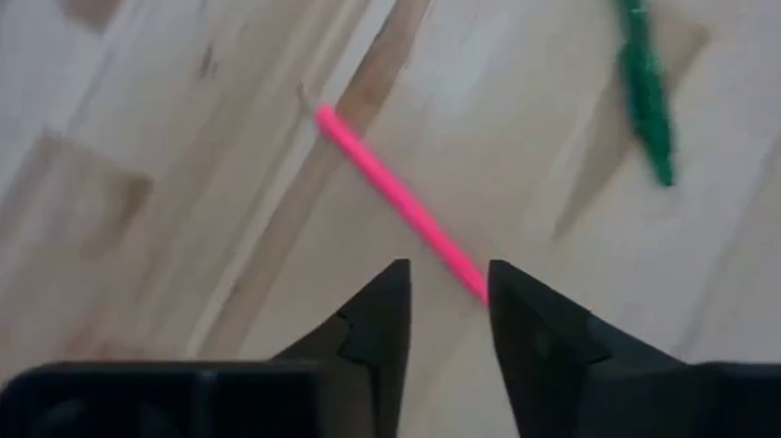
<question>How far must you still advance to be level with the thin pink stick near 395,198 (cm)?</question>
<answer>The thin pink stick near 395,198: 6.0 centimeters.</answer>
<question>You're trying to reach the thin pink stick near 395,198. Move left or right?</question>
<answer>Left, I think.</answer>
